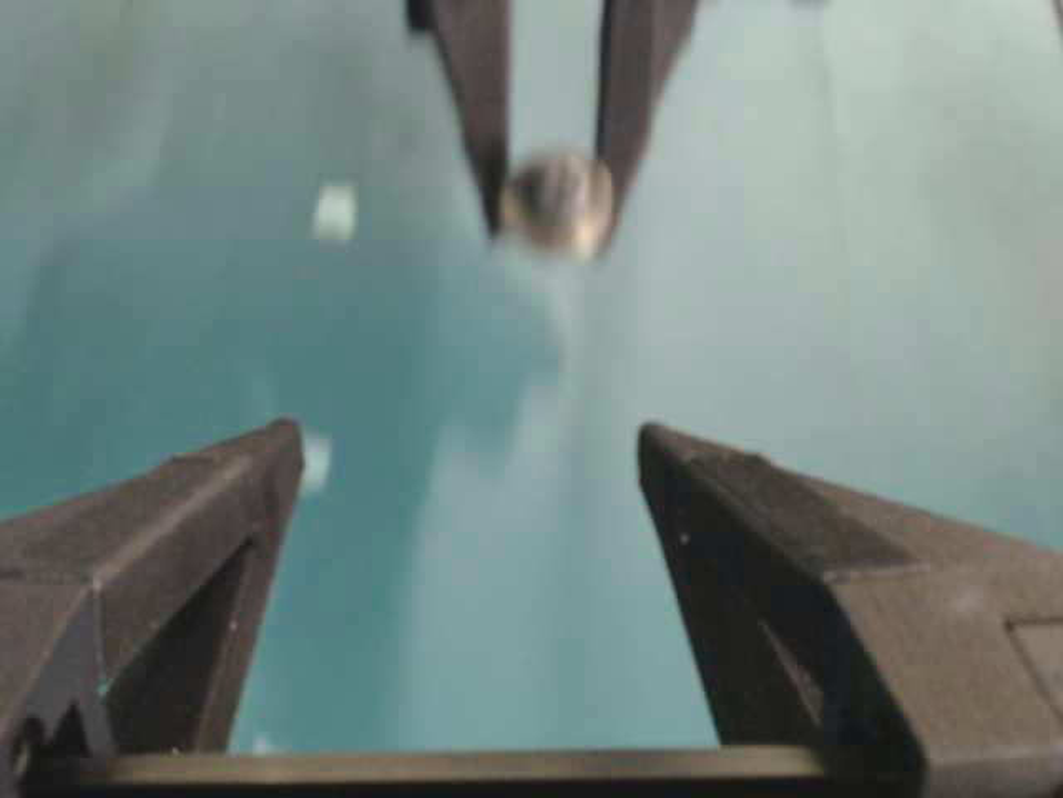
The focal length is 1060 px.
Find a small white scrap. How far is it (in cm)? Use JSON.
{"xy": [338, 198], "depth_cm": 34.9}
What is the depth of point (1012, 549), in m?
0.090
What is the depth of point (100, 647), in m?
0.085
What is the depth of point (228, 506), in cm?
11.8
